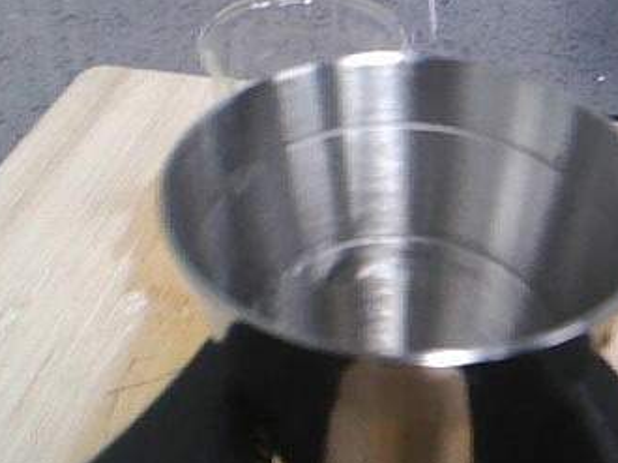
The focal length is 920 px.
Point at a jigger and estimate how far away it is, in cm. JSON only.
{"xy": [392, 224], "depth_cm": 11.0}
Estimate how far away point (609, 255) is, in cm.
9.3
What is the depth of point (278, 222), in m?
0.104
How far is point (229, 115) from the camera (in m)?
0.095
